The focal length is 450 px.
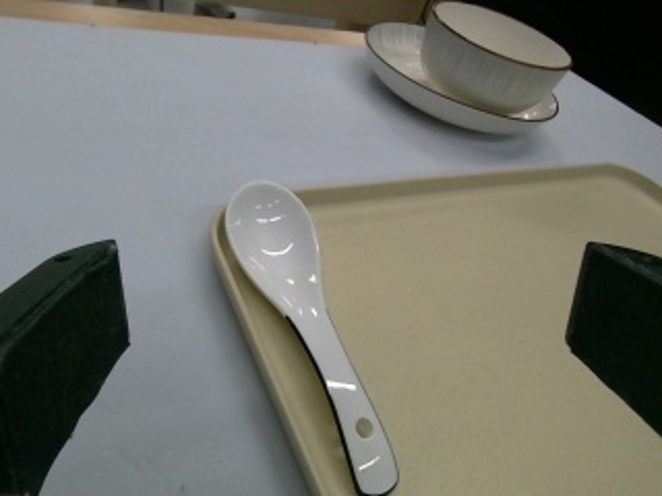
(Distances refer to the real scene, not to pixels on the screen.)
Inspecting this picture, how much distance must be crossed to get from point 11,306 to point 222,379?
11.2cm

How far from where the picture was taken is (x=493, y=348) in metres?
0.213

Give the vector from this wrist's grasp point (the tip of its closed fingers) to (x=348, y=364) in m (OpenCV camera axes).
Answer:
(0.004, 0.042, 0.057)

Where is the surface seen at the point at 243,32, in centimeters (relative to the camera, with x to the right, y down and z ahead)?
(-9.3, -22.6, 46.3)

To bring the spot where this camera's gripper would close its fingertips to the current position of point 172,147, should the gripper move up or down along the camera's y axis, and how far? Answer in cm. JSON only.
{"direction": "up", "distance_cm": 6.0}

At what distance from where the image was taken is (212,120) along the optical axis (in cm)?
28.3

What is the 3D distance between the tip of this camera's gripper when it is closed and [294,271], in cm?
8.6

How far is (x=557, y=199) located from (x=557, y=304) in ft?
0.388

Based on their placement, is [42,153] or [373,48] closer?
[42,153]

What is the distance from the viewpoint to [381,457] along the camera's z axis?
0.152 meters

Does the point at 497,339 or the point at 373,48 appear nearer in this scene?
the point at 497,339

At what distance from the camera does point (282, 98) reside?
0.333 metres

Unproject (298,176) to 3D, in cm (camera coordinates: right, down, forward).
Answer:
(-2.0, -4.3, 27.0)

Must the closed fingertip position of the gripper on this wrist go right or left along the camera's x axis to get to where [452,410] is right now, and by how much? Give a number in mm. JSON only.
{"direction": "right", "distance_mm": 46}

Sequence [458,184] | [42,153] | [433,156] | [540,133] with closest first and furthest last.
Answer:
1. [42,153]
2. [458,184]
3. [433,156]
4. [540,133]

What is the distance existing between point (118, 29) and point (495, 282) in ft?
1.070

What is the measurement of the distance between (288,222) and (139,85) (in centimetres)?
16.2

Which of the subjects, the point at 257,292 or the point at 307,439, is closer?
the point at 307,439

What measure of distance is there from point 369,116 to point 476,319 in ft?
0.635

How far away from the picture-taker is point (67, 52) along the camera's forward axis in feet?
0.948

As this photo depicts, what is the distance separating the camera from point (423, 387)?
0.185 metres

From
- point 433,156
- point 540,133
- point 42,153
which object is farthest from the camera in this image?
point 540,133

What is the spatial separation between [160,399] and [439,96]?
288 millimetres

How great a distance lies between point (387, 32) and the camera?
441mm

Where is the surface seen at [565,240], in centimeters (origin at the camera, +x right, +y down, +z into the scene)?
(15.1, -0.5, 29.9)

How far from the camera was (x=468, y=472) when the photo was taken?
0.166 m

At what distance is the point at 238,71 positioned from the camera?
1.126 ft
